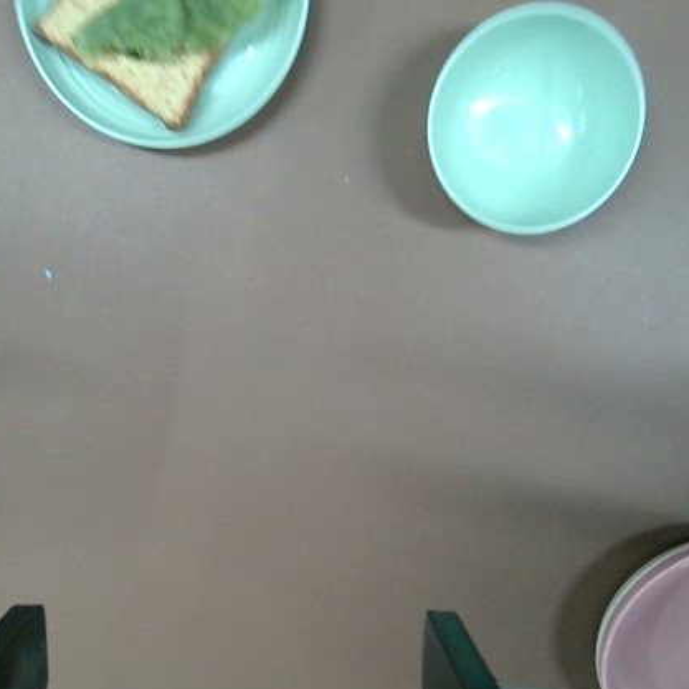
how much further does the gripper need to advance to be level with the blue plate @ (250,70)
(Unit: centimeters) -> 30.2 cm
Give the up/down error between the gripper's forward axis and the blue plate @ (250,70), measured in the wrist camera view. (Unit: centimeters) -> up: 26.8 cm
